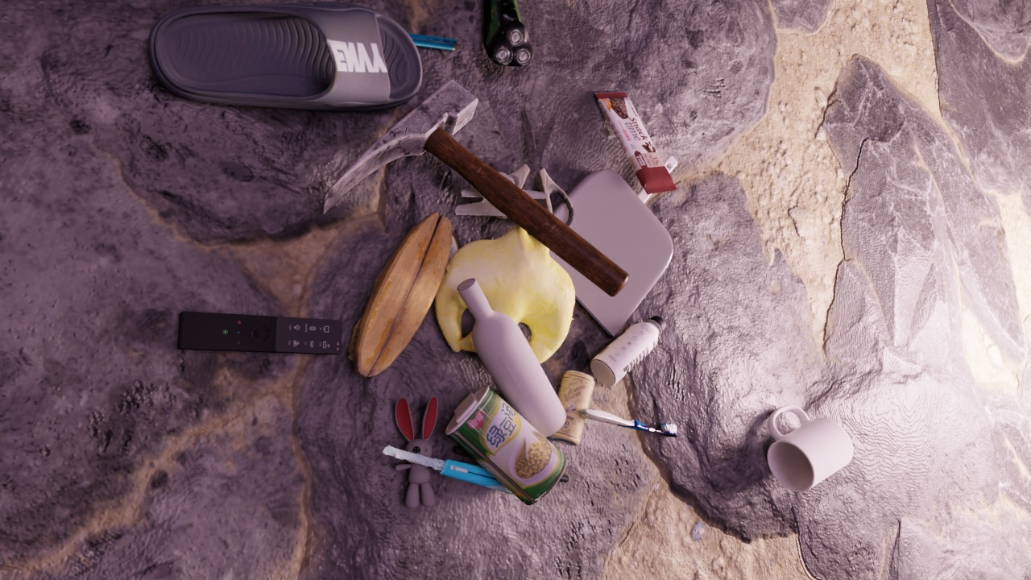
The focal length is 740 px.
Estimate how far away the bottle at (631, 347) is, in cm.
91.4
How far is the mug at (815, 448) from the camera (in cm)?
102.8
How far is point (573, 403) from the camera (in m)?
0.837
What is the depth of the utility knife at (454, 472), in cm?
76.2
